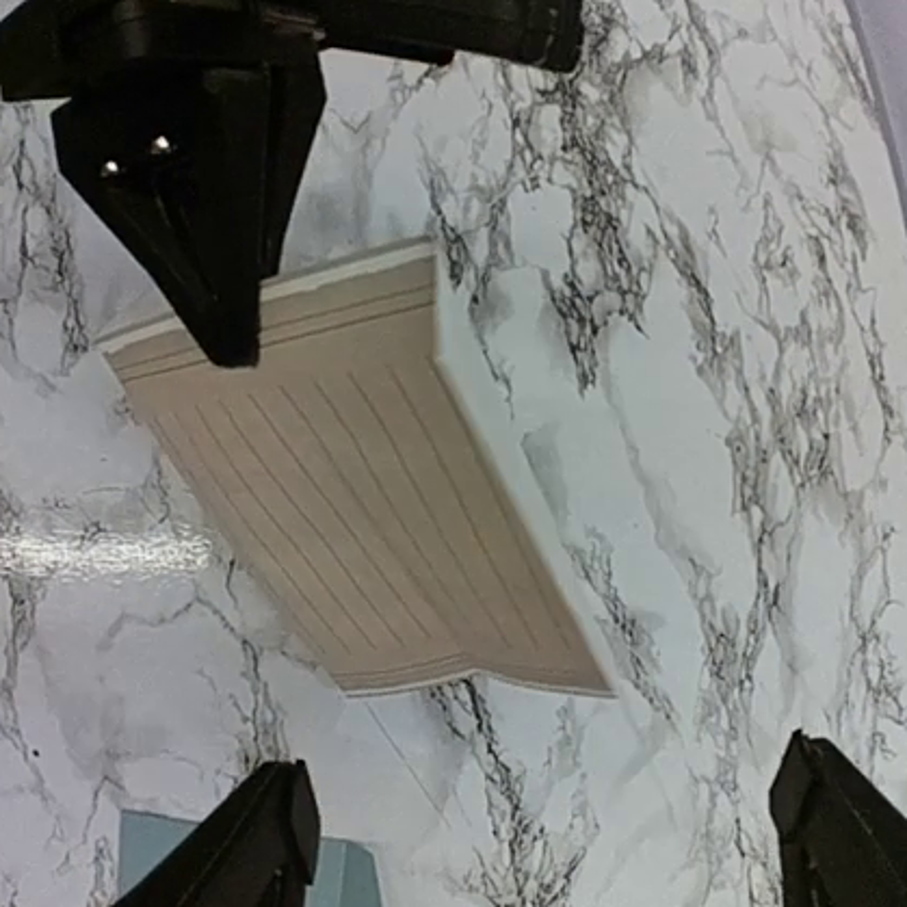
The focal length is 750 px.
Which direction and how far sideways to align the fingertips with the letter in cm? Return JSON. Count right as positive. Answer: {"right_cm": -5.1}
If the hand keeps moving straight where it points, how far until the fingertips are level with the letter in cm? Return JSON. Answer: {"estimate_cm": 13.0}
